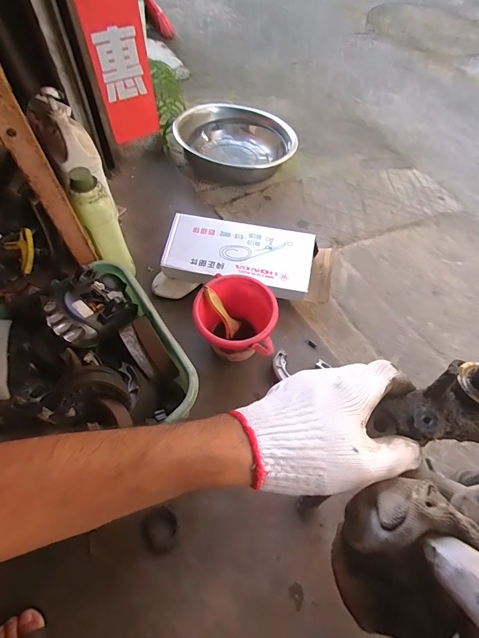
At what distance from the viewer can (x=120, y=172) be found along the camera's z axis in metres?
1.01

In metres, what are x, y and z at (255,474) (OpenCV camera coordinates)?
(0.010, 0.097, 0.217)

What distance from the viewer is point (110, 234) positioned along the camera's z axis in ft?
2.25

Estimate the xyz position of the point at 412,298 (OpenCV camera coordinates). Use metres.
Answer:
(0.436, -0.051, 0.876)

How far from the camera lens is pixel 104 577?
533 mm

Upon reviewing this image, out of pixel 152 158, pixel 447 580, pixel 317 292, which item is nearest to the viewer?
pixel 447 580

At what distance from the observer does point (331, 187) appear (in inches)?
43.10

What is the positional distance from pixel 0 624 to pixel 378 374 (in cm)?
63.6

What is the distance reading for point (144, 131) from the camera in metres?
1.01

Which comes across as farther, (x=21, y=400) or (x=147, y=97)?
(x=147, y=97)

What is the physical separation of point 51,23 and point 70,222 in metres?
0.51

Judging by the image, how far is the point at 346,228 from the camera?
0.99 meters

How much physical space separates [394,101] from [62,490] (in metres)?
2.11

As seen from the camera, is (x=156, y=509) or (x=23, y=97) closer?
(x=156, y=509)

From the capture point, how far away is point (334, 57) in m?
2.00

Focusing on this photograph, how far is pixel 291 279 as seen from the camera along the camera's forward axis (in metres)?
0.73

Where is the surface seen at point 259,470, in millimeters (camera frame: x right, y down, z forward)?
(12, 94, 216)

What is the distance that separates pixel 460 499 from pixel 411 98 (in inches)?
82.81

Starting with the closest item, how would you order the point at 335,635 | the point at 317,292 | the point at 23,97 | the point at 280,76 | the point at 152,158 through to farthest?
the point at 335,635 < the point at 317,292 < the point at 23,97 < the point at 152,158 < the point at 280,76

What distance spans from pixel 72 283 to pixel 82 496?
43.3 cm

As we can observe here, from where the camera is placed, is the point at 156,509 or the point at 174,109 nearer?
the point at 156,509

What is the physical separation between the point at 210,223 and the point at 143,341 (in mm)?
343

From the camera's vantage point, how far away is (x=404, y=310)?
0.84 meters
